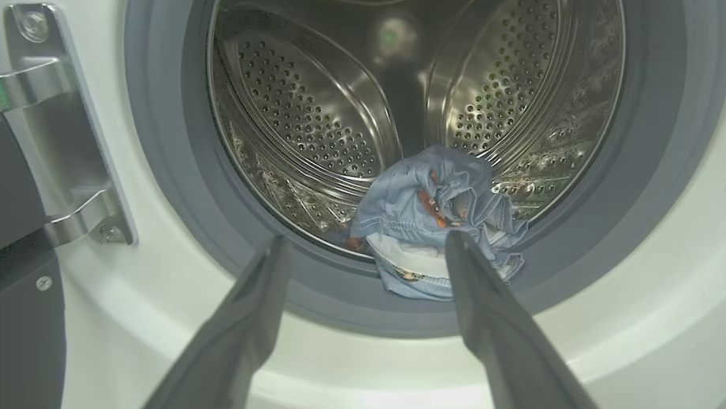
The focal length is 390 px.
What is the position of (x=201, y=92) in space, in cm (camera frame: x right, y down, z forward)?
(-9.8, -6.8, 24.0)

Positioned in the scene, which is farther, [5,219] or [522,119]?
[522,119]

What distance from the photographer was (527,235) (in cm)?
31.4

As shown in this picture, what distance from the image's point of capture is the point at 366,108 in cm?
57.4

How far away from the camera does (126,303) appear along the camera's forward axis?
278mm

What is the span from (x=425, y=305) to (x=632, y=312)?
0.160 meters

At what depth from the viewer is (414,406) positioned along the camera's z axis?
1.099 ft

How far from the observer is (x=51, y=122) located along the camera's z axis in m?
0.205

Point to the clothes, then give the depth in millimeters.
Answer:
(434,222), 327 millimeters

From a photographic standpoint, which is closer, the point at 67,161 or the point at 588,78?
the point at 67,161

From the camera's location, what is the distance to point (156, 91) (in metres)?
0.207

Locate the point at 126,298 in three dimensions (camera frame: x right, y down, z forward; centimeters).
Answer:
(-16.5, 6.6, 27.8)

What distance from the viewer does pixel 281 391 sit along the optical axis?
12.73 inches

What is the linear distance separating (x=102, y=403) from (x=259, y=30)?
0.465 metres

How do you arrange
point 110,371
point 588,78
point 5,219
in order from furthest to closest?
point 588,78
point 110,371
point 5,219

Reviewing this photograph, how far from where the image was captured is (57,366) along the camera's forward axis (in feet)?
0.728

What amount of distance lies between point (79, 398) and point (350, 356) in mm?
230

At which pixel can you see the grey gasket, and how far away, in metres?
[172,158], 0.227 metres

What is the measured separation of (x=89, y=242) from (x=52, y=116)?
8.6 centimetres
